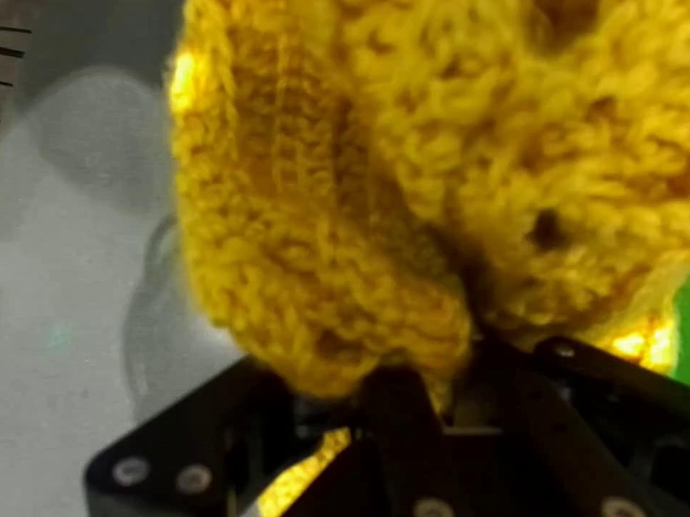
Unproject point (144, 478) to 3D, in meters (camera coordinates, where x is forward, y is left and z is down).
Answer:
(0.079, 0.031, 0.034)

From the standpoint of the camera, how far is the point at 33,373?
0.30m

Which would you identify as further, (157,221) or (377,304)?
(157,221)

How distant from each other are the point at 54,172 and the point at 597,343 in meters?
0.26

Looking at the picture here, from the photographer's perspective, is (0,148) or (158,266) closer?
(158,266)

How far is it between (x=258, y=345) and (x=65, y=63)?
228 mm

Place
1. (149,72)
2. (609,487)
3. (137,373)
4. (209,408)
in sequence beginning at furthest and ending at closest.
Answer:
1. (137,373)
2. (149,72)
3. (209,408)
4. (609,487)

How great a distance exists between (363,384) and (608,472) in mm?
42

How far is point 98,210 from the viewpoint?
261 millimetres

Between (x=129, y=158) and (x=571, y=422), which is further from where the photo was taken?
(x=129, y=158)

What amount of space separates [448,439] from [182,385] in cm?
19.8

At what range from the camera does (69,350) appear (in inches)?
11.25

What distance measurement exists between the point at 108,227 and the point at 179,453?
0.20 m

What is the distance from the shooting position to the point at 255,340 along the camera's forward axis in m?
0.10

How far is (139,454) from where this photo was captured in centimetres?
8.4

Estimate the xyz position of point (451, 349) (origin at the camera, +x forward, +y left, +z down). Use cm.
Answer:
(10.7, -2.1, 1.8)

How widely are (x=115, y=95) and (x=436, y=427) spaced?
226mm

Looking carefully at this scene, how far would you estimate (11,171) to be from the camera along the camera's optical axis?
27.9cm

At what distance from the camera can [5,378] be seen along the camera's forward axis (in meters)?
0.31

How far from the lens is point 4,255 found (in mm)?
292

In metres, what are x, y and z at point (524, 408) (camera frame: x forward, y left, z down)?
(0.096, -0.031, 0.026)

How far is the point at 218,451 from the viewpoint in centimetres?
8.7

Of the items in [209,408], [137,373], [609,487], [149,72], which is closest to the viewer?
[609,487]
